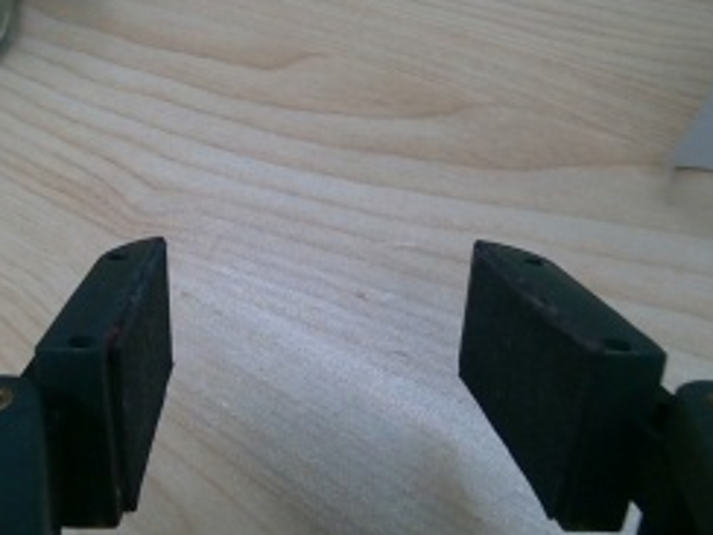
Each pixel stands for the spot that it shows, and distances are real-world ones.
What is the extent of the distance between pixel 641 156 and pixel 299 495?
117 mm

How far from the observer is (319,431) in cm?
12.5

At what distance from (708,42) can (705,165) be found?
0.168ft

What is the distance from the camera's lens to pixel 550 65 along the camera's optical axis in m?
0.188

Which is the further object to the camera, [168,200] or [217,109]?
[217,109]

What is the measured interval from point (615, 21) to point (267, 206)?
0.120m

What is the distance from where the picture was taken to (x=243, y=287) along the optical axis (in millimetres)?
144

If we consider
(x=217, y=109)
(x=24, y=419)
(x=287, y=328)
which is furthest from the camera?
(x=217, y=109)

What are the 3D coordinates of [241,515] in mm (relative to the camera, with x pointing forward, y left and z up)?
(115, 22, -46)

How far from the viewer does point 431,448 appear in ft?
0.405

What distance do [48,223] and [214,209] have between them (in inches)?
1.73

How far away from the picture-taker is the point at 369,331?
0.138 m

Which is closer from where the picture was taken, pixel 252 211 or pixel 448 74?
pixel 252 211

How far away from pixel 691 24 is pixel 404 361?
5.46 inches

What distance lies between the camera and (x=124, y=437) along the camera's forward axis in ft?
0.229

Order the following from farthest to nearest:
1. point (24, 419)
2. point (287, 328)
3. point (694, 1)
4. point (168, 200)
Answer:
point (694, 1) > point (168, 200) > point (287, 328) > point (24, 419)

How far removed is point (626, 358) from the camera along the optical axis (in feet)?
0.238

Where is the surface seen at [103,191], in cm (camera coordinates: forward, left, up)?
(16.2, 6.8, 2.0)

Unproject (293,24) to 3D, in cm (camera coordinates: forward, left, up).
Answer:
(20.2, 2.1, 7.8)

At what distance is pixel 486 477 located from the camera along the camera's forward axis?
120 millimetres

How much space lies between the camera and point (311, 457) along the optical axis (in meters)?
0.122

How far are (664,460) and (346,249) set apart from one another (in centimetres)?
9.0

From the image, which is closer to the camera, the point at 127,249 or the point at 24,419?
the point at 24,419
